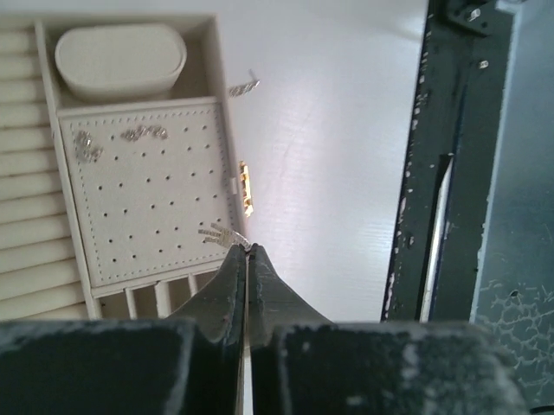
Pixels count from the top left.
Depth comparison of pixel column 355, row 251 and pixel column 539, row 380: the farther is pixel column 539, row 380.
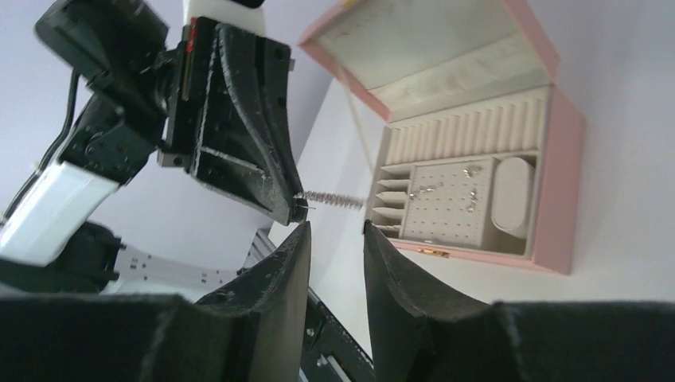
Depth comparison of pixel column 548, row 83 and pixel column 600, row 35: the farther is pixel column 600, row 35.
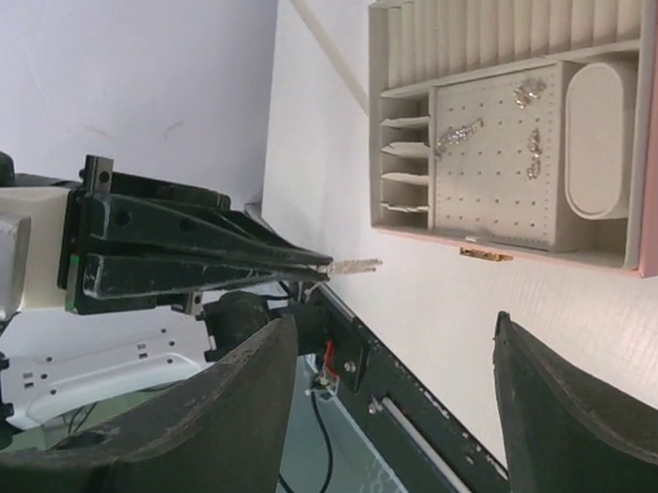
Depth comparison of pixel column 461, row 273 and pixel column 517, row 179: the farther is pixel column 461, row 273.
